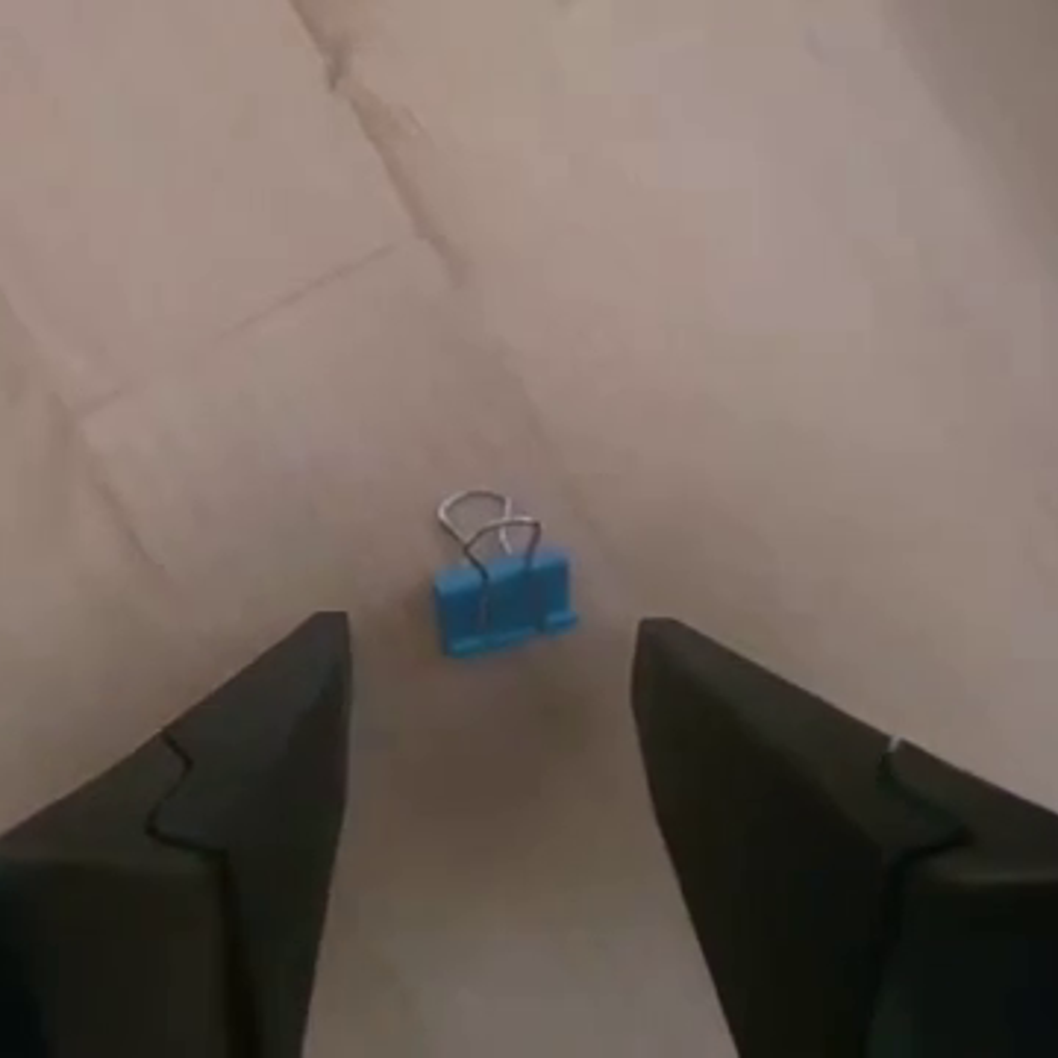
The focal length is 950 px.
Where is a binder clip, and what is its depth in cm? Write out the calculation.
Location: (501, 601)
Endpoints: (435, 578), (569, 563)
Size in the image = sqrt((569 - 435)^2 + (578 - 563)^2) = 135 px
Actual size ≈ 1.6 cm
Distance from the camera = focal length * actual size / size in the image = 950 * 1.6 / 135 = 11.3 cm
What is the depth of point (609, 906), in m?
0.110
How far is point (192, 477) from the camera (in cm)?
10.8
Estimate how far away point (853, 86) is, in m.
0.120
